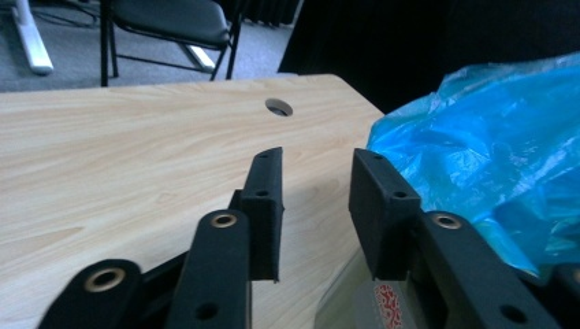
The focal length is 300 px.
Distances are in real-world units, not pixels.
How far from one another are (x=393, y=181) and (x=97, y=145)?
1.078 feet

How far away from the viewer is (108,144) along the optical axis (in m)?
0.32

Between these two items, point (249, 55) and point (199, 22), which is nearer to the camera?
point (199, 22)

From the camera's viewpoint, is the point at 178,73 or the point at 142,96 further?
the point at 178,73

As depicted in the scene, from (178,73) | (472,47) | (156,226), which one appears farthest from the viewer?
(178,73)

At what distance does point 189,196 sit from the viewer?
0.31 m

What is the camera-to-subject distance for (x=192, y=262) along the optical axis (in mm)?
56

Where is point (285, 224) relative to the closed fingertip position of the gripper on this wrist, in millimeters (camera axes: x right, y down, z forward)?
(-15, 58, 216)

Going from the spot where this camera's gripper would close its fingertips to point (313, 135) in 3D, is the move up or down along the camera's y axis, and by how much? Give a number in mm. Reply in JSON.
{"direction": "up", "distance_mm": 55}

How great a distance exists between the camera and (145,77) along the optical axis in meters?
1.43

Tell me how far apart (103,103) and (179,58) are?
1.44 m

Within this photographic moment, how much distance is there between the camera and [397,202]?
7.3 centimetres

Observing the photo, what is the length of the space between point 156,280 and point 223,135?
13.71 inches

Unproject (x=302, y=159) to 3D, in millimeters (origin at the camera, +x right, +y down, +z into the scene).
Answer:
(18, -7, 422)

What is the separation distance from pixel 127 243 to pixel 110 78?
53.15 inches

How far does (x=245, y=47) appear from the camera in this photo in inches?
81.50

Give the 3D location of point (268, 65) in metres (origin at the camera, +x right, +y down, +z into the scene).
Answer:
(-0.143, -0.672, 2.004)

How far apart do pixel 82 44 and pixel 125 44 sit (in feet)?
0.62

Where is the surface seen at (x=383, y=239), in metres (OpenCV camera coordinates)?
(0.024, 0.019, 0.077)

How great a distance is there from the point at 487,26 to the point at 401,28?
34.0cm

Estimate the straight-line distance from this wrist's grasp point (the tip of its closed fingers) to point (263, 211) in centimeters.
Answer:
4.3

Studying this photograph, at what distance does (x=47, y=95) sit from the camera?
33.6 centimetres

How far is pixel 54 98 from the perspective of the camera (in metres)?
0.34

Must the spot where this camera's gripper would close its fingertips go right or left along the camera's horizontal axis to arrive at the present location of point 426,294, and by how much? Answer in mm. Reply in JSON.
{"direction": "right", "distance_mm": 22}

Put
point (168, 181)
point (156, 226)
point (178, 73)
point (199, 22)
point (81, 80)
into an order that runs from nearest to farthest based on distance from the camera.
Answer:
point (156, 226) → point (168, 181) → point (199, 22) → point (81, 80) → point (178, 73)

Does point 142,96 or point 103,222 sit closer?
point 103,222

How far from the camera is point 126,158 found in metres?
0.32
